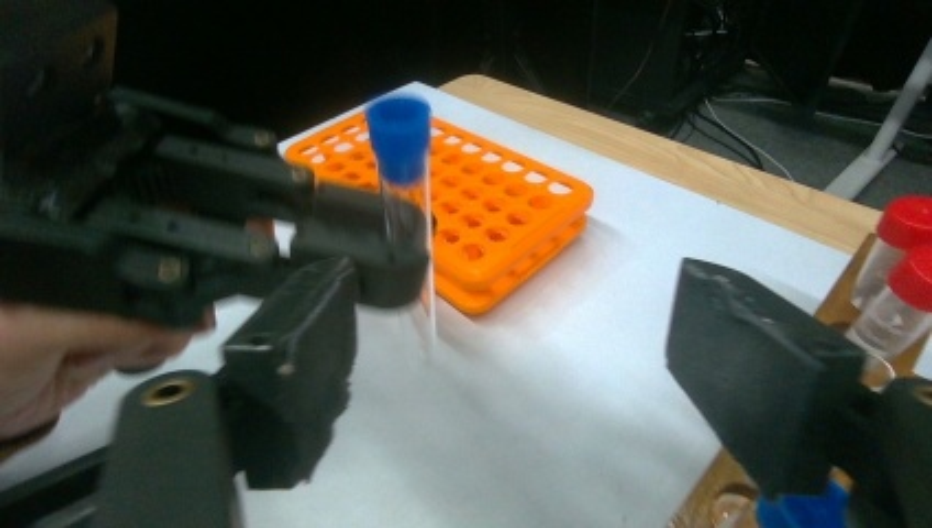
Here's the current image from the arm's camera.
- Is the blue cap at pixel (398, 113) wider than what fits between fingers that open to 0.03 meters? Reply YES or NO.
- NO
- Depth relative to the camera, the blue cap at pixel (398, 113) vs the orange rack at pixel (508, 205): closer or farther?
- closer
